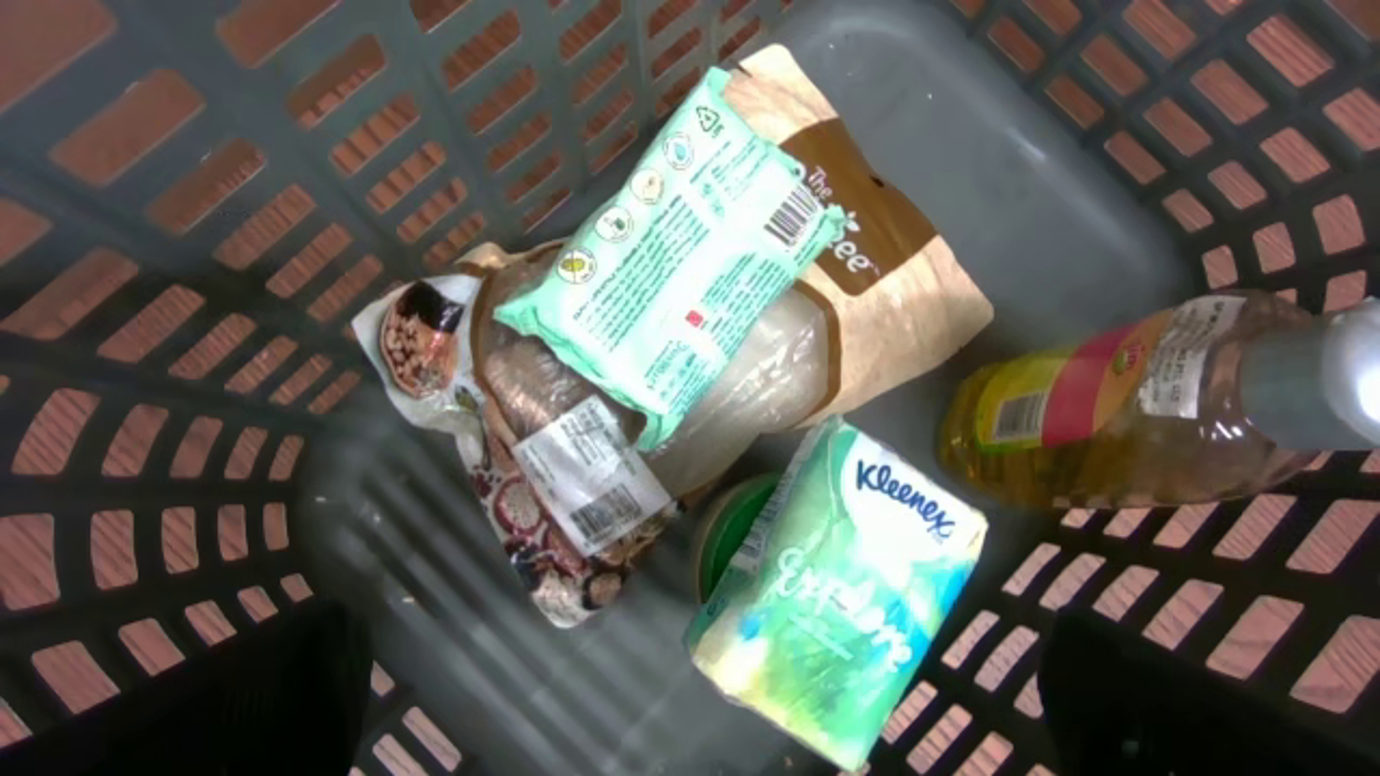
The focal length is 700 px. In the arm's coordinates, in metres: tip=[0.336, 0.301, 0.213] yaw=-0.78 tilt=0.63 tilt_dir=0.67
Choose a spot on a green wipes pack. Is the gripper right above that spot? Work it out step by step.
Green wipes pack: pixel (693, 248)
Where the gripper would land: (648, 552)
Offset right in the image ~ 0.013 m
Offset up in the image ~ 0.108 m
Image right, in the arm's axes = (cos(yaw), sin(yaw)) = (cos(-0.78), sin(-0.78)) = (0.711, -0.703)
Image up, in the arm's axes = (-sin(yaw), cos(yaw)) = (0.703, 0.711)
Move = offset right * image right + offset up * image up = 0.013 * (0.711, -0.703) + 0.108 * (0.703, 0.711) = (0.085, 0.068) m
Goal = tip + move = (0.336, 0.301) + (0.085, 0.068) = (0.421, 0.369) m
Distance to move = sqrt(0.085**2 + 0.068**2) = 0.109 m
Lined up (within 0.02 m)? 0.109 >= 0.02, so no
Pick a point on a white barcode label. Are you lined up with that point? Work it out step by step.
White barcode label: pixel (596, 486)
Where the gripper would land: (648, 552)
Offset right in the image ~ -0.020 m
Offset up in the image ~ 0.025 m
Image right, in the arm's axes = (cos(yaw), sin(yaw)) = (cos(-0.78), sin(-0.78)) = (0.711, -0.703)
Image up, in the arm's axes = (-sin(yaw), cos(yaw)) = (0.703, 0.711)
Move = offset right * image right + offset up * image up = -0.020 * (0.711, -0.703) + 0.025 * (0.703, 0.711) = (0.003, 0.032) m
Goal = tip + move = (0.336, 0.301) + (0.003, 0.032) = (0.339, 0.333) m
Distance to move = sqrt(0.003**2 + 0.032**2) = 0.032 m
Lined up (within 0.02 m)? 0.032 >= 0.02, so no
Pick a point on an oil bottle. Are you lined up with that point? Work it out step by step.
Oil bottle: pixel (1176, 412)
Where the gripper would land: (648, 552)
Offset right in the image ~ 0.128 m
Offset up in the image ~ 0.042 m
Image right, in the arm's axes = (cos(yaw), sin(yaw)) = (cos(-0.78), sin(-0.78)) = (0.711, -0.703)
Image up, in the arm's axes = (-sin(yaw), cos(yaw)) = (0.703, 0.711)
Move = offset right * image right + offset up * image up = 0.128 * (0.711, -0.703) + 0.042 * (0.703, 0.711) = (0.121, -0.060) m
Goal = tip + move = (0.336, 0.301) + (0.121, -0.060) = (0.457, 0.241) m
Distance to move = sqrt(0.121**2 + (-0.060)**2) = 0.135 m
Lined up (within 0.02 m)? 0.135 >= 0.02, so no
